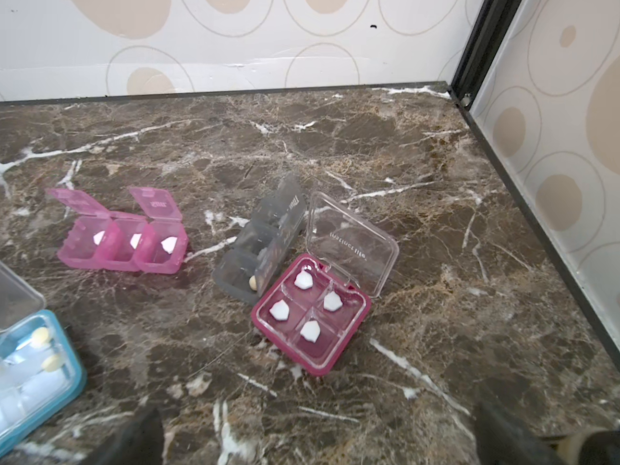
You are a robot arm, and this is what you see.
- Which has the larger distance to the camera, the surface at (x=239, y=395) or the surface at (x=74, y=216)?
= surface at (x=74, y=216)
- what is distance of the surface at (x=492, y=337) to the camera
(Unit: cm)
= 24.2
- Estimate depth: the surface at (x=546, y=227). (Unit: cm)
= 36.3
- depth from camera for the surface at (x=343, y=360)
(Unit: cm)
= 23.1
- How far does the surface at (x=253, y=107) lie from the point of view of this shot in cm?
= 38.9
